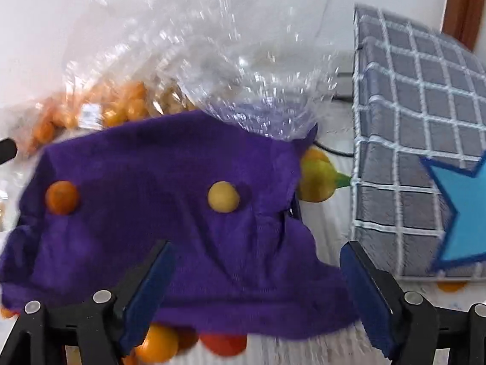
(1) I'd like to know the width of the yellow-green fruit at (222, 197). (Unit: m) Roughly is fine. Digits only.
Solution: 0.03
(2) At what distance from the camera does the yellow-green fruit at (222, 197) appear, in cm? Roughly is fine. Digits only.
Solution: 22
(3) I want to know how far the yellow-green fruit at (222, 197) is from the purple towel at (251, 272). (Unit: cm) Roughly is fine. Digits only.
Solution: 7
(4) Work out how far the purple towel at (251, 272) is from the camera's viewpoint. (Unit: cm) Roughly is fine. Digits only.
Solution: 20
